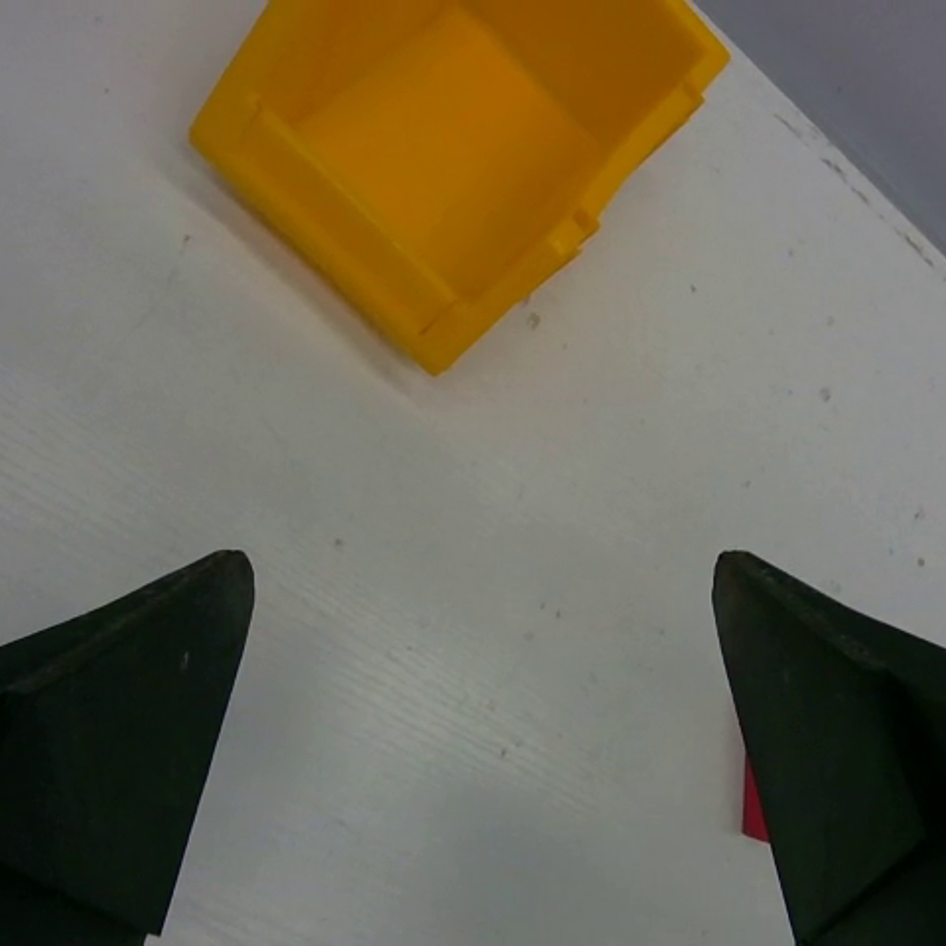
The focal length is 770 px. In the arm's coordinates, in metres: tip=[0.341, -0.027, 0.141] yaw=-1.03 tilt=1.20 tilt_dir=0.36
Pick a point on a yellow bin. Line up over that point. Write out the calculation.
Yellow bin: at (436, 148)
Where the gripper would land: (314, 659)
Offset right in the image: about 0.030 m
Offset up in the image: about 0.217 m
Image right, in the arm's axes = (cos(yaw), sin(yaw)) = (cos(-1.03), sin(-1.03)) = (0.515, -0.857)
Image up, in the arm's axes = (-sin(yaw), cos(yaw)) = (0.857, 0.515)
Move = offset right * image right + offset up * image up = 0.030 * (0.515, -0.857) + 0.217 * (0.857, 0.515) = (0.201, 0.086) m
New position = tip + move = (0.341, -0.027) + (0.201, 0.086) = (0.542, 0.059) m
Length of the move = sqrt(0.201^2 + 0.086^2) = 0.219 m
Already lined up (within 0.02 m)? 0.219 >= 0.02, so no
